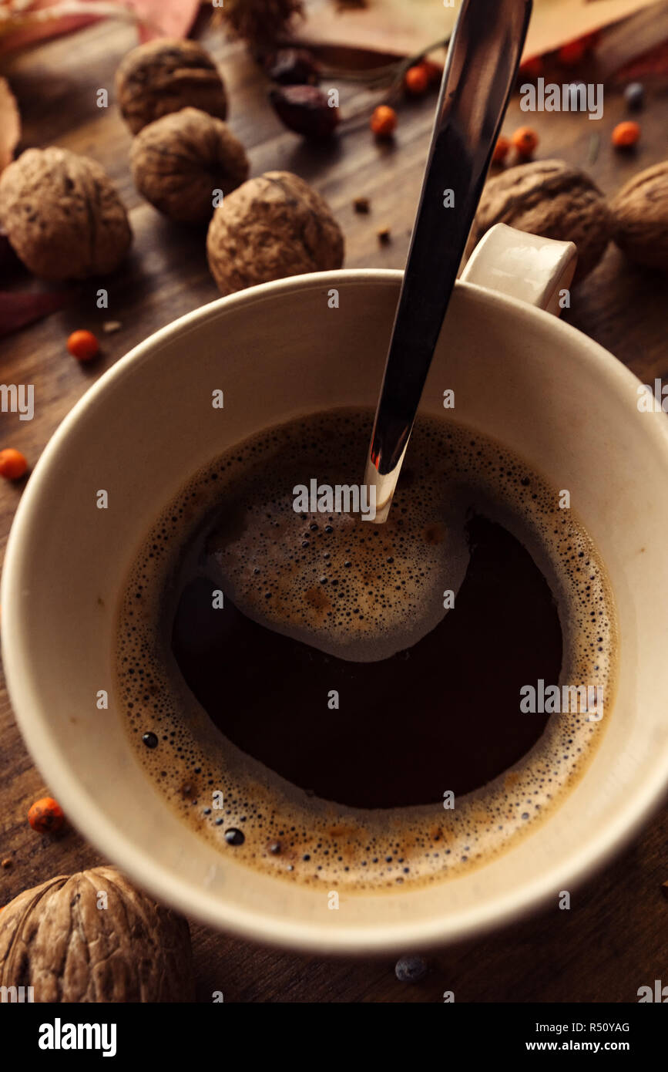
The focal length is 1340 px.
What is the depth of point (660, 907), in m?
0.283
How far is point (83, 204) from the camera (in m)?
0.338
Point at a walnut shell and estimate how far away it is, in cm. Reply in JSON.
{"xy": [547, 208], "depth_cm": 32.7}
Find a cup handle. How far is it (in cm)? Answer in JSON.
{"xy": [522, 266], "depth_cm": 26.9}
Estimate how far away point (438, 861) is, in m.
0.264
